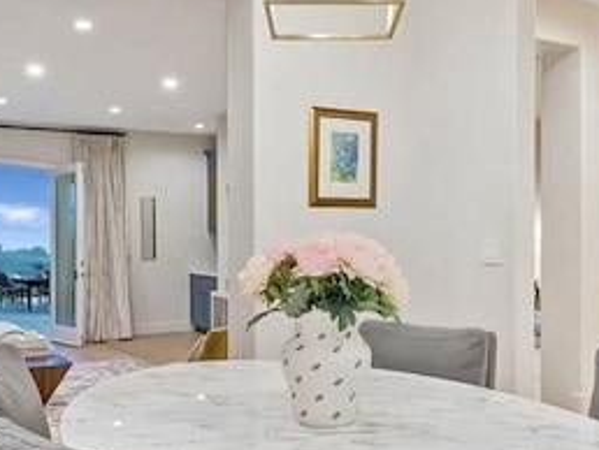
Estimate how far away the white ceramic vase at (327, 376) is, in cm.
178.5
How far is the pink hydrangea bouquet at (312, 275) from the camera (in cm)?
176.0
